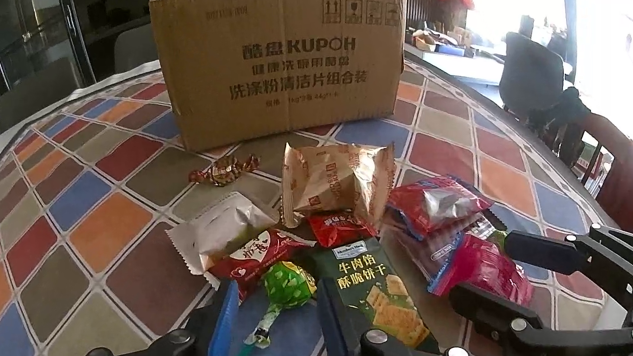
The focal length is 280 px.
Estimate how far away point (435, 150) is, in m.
0.243
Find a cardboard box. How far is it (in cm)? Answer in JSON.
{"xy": [274, 56], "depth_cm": 20.6}
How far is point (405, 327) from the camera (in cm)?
12.5
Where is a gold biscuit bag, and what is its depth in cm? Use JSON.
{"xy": [342, 177], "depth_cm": 16.6}
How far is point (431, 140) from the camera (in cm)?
25.7
